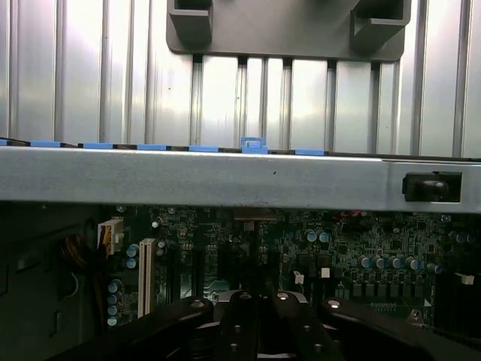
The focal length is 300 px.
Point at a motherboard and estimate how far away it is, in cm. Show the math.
Position in the image: (378, 259)
Edge pixels: (108, 266), (475, 264)
Size in pixels = √((475 - 108)² + (266 - 264)²) = 367 px
True size ≈ 30.9 cm
Distance from the camera = focal length · true size / size in pixels = 300 · 30.9 / 367 = 25.3 cm
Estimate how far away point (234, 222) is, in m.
0.24
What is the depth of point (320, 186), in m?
0.09
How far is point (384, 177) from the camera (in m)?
0.10
